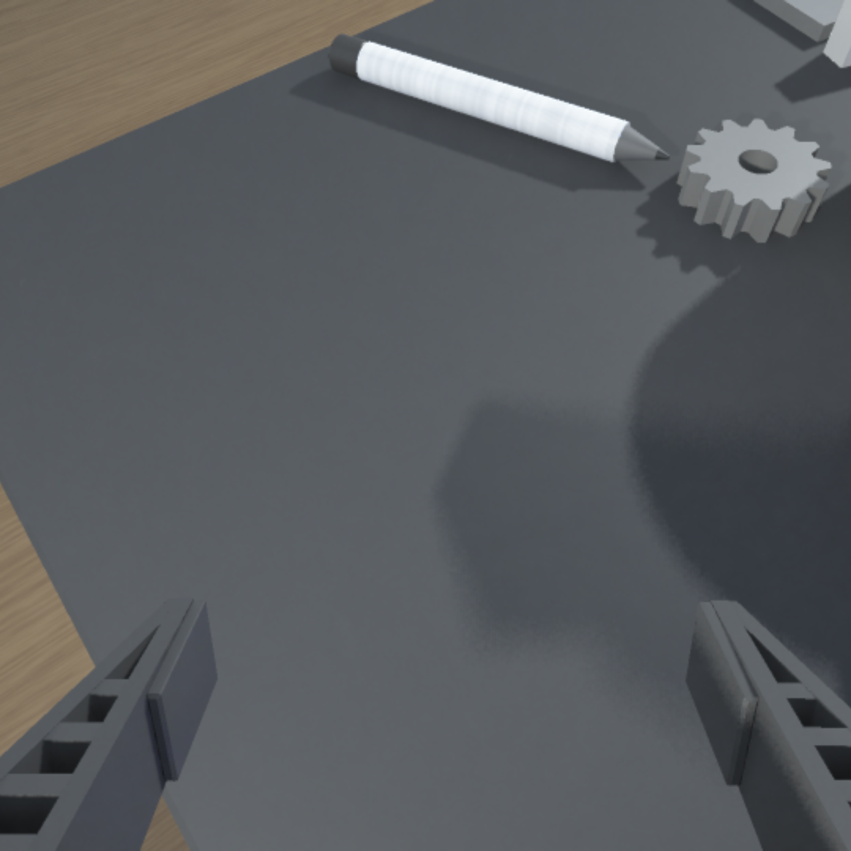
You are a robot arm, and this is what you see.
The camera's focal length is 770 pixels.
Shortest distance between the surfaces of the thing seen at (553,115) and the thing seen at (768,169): 0.5 centimetres
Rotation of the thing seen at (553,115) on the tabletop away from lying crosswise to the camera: 31°
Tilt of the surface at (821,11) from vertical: 89°
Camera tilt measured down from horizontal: 56°
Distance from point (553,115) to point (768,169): 7.7 centimetres
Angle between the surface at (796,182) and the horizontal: 0°
